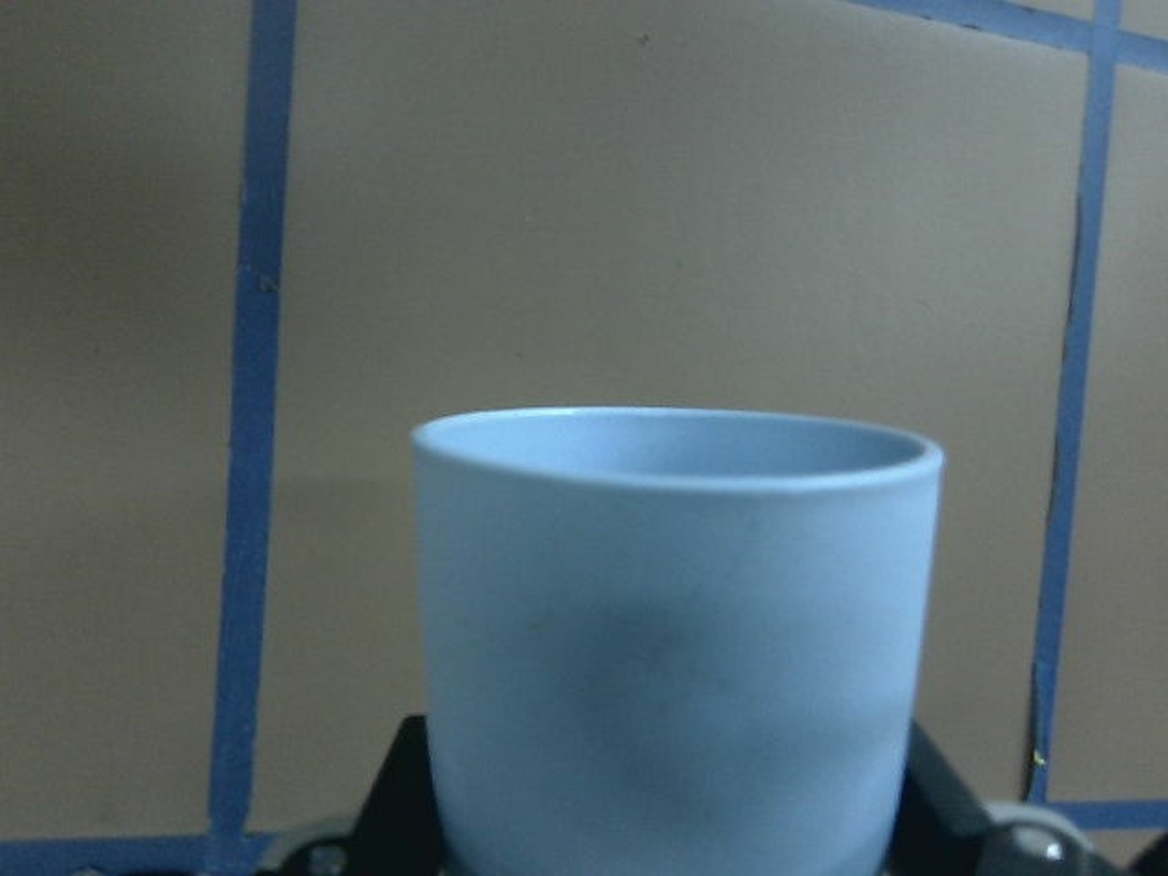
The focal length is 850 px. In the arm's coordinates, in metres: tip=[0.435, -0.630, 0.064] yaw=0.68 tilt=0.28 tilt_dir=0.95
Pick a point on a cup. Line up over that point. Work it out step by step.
Cup: at (676, 597)
Spot straight below the gripper: (650, 746)
Gap right in the image ≈ -0.013 m (measured in the arm's xy plane; from this camera angle, the point appears right of the landing spot)
Gap up in the image ≈ 0.038 m
Image right, in the arm's axes = (cos(yaw), sin(yaw)) = (cos(0.68), sin(0.68)) = (0.778, 0.629)
Image up, in the arm's axes = (-sin(yaw), cos(yaw)) = (-0.629, 0.778)
Move = gap right · image right + gap up · image up = -0.013 · (0.778, 0.629) + 0.038 · (-0.629, 0.778) = (-0.034, 0.021) m
Target = tip + move = (0.435, -0.630) + (-0.034, 0.021) = (0.401, -0.609) m
Distance to move = √((-0.034)² + 0.021²) = 0.040 m
Already lined up (within 0.02 m)? 0.040 ≥ 0.02, so no
